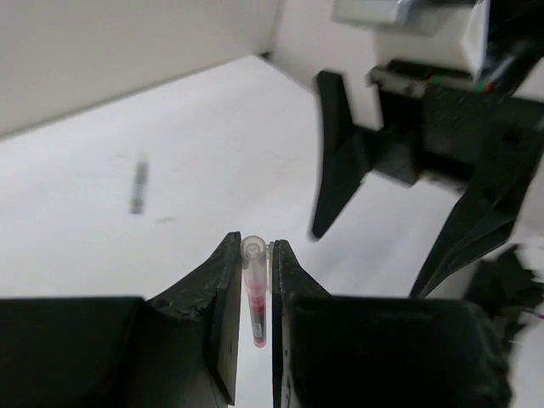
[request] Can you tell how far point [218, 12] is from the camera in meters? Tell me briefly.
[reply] Close to 0.779 meters.
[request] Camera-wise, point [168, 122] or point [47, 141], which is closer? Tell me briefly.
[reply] Point [47, 141], I think.
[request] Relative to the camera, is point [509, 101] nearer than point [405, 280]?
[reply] Yes.
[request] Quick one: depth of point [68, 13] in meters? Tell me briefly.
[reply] About 0.541 meters.
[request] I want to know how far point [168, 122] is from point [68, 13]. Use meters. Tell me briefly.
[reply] Roughly 0.243 meters in a straight line.
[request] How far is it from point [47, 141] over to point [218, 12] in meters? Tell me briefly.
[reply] Just about 0.476 meters.
